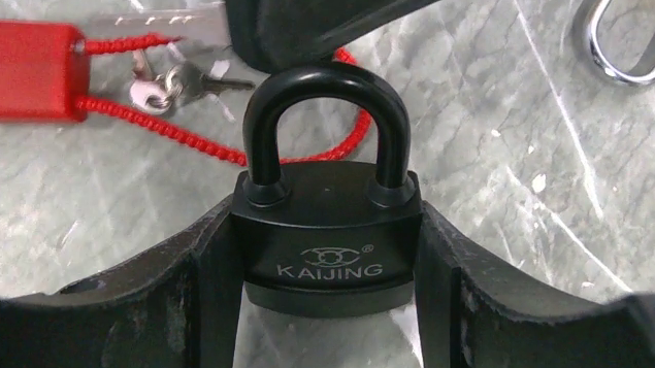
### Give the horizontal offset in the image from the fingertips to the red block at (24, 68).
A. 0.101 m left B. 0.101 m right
A. 0.101 m left

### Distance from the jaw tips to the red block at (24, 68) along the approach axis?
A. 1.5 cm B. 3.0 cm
B. 3.0 cm

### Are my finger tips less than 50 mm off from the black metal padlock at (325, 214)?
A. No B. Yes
B. Yes

